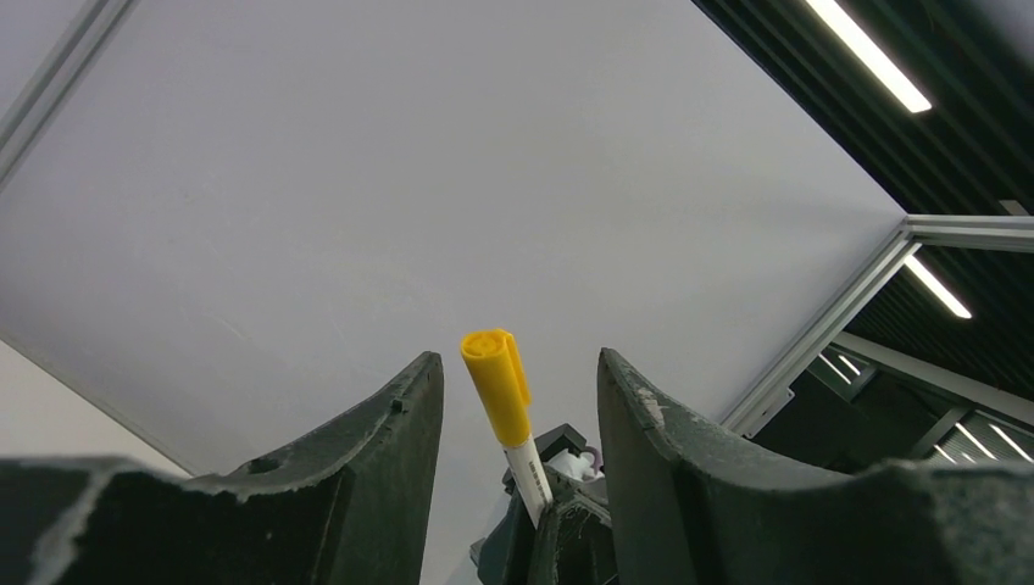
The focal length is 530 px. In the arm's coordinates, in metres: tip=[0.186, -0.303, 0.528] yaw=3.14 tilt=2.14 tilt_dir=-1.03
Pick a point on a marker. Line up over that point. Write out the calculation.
Marker: at (489, 354)
Going straight down, the gripper lands at: (486, 400)
Offset right in the image ~ -0.010 m
Offset up in the image ~ -0.017 m, after correcting for the viewing angle (in raw pixels, the point is above the landing spot)
Image right, in the arm's axes = (cos(yaw), sin(yaw)) = (cos(3.14), sin(3.14)) = (-1.000, 0.002)
Image up, in the arm's axes = (-sin(yaw), cos(yaw)) = (-0.002, -1.000)
Move = offset right * image right + offset up * image up = -0.010 * (-1.000, 0.002) + (-0.017) * (-0.002, -1.000) = (0.010, 0.017) m
New position = tip + move = (0.186, -0.303) + (0.010, 0.017) = (0.196, -0.286) m
Distance to move = sqrt(0.010**2 + 0.017**2) = 0.01972 m
Already lined up (within 0.02 m)? 0.01972 < 0.02, so yes
